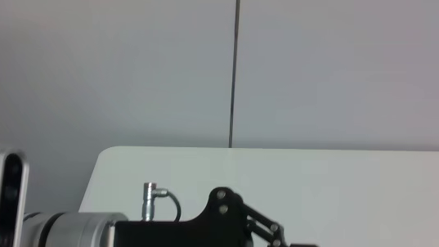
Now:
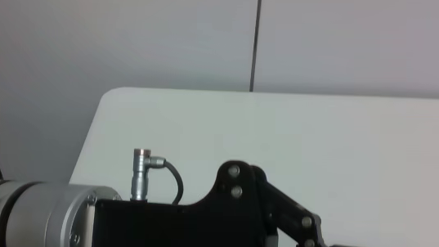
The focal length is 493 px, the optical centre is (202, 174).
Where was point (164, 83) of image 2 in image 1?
[154, 141]
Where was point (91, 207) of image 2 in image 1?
[112, 227]
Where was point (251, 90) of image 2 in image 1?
[230, 145]
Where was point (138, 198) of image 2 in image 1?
[147, 219]
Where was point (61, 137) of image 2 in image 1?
[59, 193]
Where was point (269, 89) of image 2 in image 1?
[246, 144]
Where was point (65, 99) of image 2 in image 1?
[64, 158]
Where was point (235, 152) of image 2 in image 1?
hidden
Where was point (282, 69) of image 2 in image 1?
[256, 126]
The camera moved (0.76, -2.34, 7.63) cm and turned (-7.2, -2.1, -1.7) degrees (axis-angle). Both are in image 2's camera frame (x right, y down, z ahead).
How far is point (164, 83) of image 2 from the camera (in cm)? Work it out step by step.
Match in image 1: (154, 141)
Lens distortion: small
Without the rotation = (154, 141) rotated by (7.2, 2.1, 1.7) degrees = (173, 77)
Disparity in x = 173 − 164 = 9 px, too small to triangulate
Depth ≈ 67.4 cm
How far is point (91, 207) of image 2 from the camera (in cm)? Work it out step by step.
Match in image 1: (112, 227)
Lens distortion: small
Without the rotation = (112, 227) rotated by (7.2, 2.1, 1.7) degrees = (130, 162)
Disparity in y = 162 − 207 = -45 px
Pixels from centre = 162 − 174 = -12 px
Depth = (focal length × move down − pixels from centre × move ahead) ÷ disparity = (493 × (-2.34) − (-12) × 7.63) ÷ (-45) = (-1153.62 − (-91.56)) ÷ (-45) = -1062.06 ÷ (-45) = 23.6 cm
